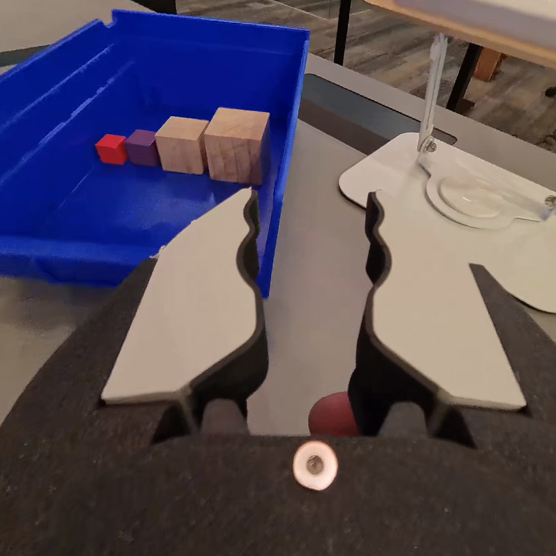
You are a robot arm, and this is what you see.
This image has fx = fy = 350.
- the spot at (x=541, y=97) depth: 1.990 m
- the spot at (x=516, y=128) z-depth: 1.752 m
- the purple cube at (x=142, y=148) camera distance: 0.332 m
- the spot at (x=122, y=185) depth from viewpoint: 0.334 m
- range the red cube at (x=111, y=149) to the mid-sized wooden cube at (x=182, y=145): 0.072 m
